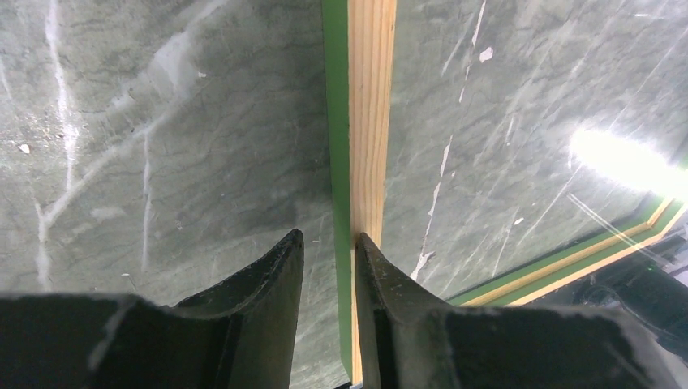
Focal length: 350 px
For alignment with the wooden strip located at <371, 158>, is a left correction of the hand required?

no

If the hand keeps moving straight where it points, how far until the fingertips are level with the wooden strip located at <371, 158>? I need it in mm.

16 millimetres

